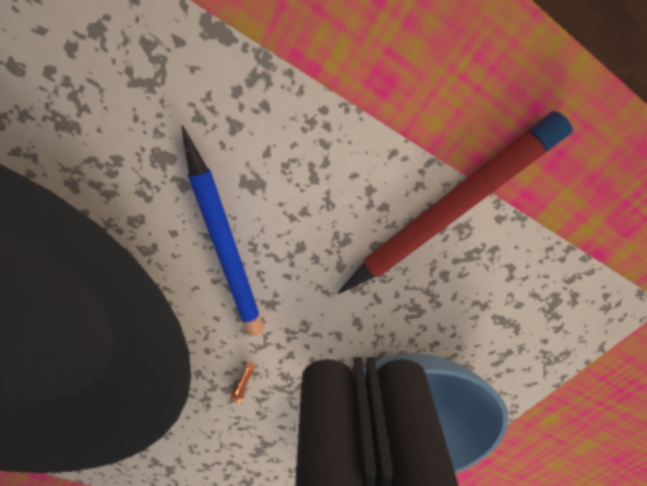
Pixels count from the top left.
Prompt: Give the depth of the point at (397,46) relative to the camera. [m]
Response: ~0.155 meters

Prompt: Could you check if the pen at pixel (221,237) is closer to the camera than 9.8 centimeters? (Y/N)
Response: N

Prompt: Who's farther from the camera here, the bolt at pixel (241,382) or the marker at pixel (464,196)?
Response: The bolt

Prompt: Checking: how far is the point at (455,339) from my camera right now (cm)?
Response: ~23.8 centimeters

